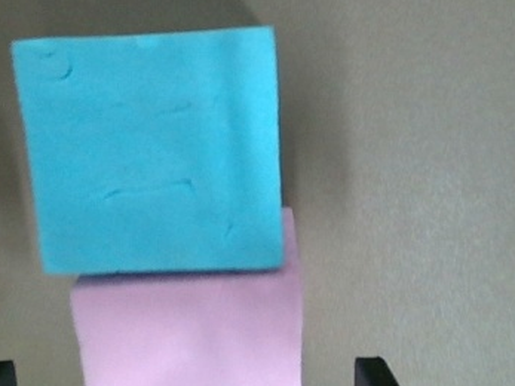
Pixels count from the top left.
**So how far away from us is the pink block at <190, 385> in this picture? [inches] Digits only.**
5.9

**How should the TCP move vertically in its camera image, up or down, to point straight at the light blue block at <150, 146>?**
up

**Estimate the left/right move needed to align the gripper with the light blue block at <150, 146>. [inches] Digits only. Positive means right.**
-0.3

